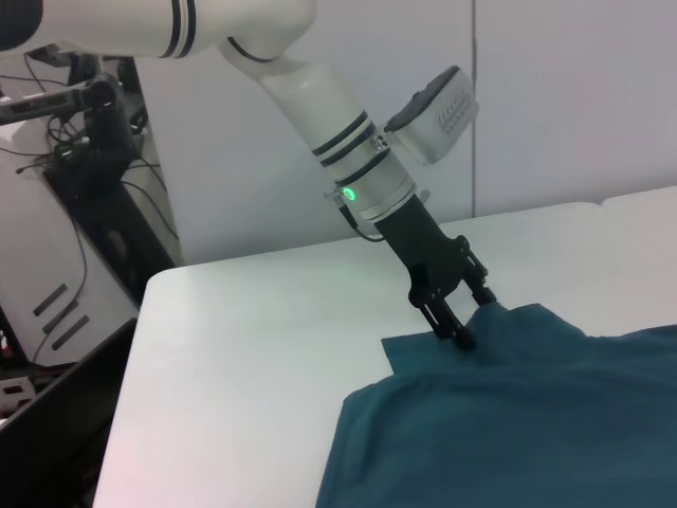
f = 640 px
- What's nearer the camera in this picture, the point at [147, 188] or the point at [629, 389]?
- the point at [629, 389]
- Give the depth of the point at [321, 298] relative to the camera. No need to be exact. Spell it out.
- seven hundred eighteen millimetres
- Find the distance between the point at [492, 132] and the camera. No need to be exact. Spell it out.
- seven hundred ninety-seven millimetres
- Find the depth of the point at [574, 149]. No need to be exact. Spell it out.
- eight hundred twenty-seven millimetres
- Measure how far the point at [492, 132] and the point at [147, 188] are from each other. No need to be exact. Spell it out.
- one thousand two hundred ten millimetres
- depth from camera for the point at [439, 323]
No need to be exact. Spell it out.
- six hundred seven millimetres
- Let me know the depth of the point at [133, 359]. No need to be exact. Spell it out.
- six hundred fifty-eight millimetres
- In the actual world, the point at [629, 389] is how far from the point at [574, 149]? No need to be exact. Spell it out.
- three hundred eighty-nine millimetres
